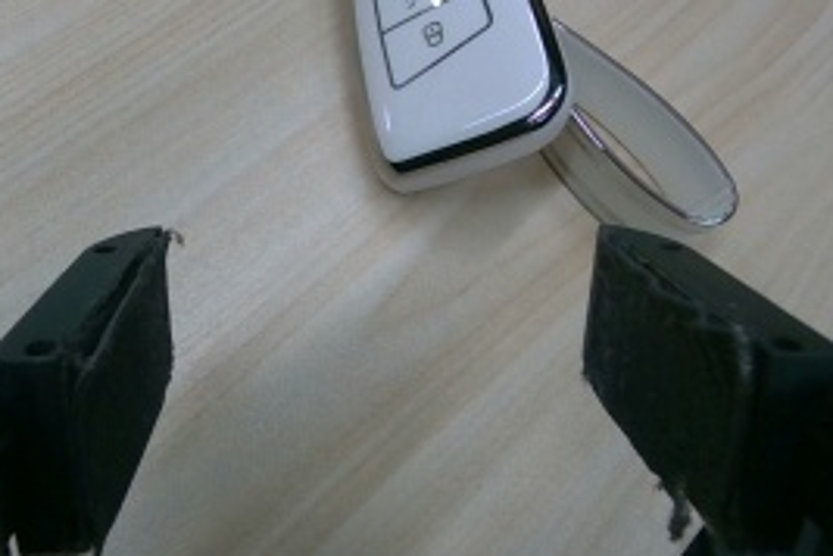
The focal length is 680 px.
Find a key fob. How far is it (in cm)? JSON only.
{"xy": [466, 92], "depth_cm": 12.9}
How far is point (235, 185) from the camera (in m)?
0.141
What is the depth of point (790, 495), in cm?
6.6
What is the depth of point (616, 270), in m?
0.090
